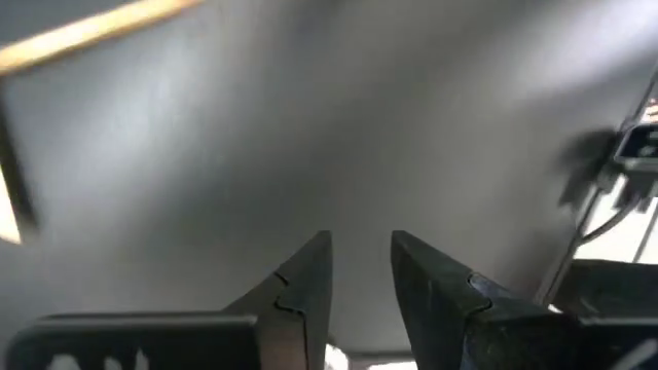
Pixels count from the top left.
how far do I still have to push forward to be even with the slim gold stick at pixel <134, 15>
10.4cm.
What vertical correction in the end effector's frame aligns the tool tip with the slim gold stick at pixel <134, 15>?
8.2cm up.
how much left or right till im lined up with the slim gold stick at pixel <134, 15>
11.9cm left.
